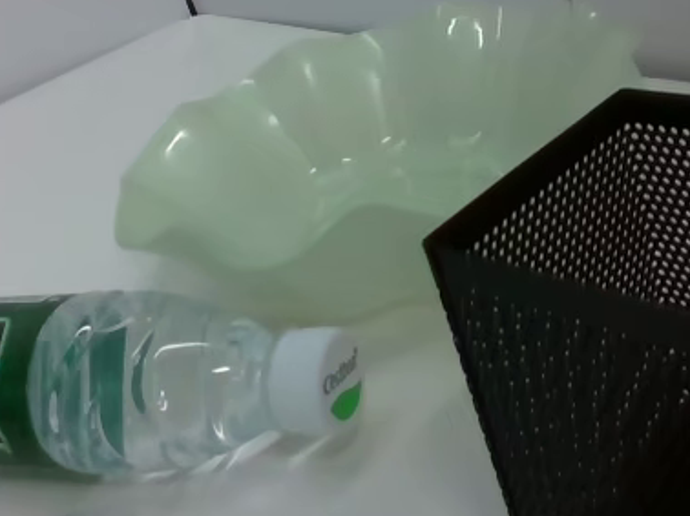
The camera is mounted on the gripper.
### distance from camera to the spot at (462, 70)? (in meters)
~0.511 meters

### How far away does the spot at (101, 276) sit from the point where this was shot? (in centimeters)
~51.4 centimeters

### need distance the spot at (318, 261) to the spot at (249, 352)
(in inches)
~2.0 inches

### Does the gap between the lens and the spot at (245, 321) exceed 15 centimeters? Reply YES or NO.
YES

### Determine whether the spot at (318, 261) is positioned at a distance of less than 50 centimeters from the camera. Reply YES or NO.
YES

